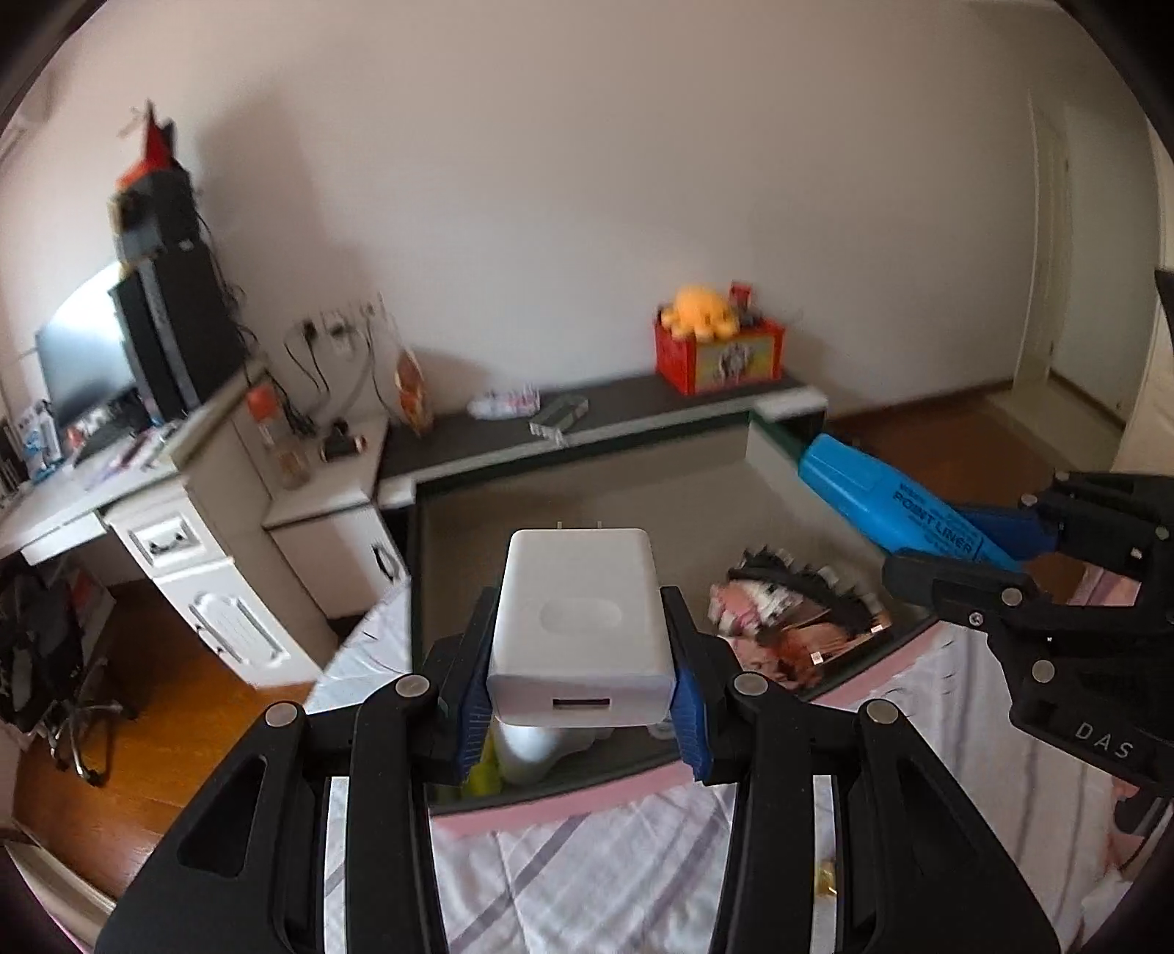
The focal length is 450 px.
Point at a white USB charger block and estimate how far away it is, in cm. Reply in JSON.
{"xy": [580, 637], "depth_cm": 9.0}
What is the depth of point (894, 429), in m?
1.621
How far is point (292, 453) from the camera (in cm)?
90.6
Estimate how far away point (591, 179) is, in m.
0.961
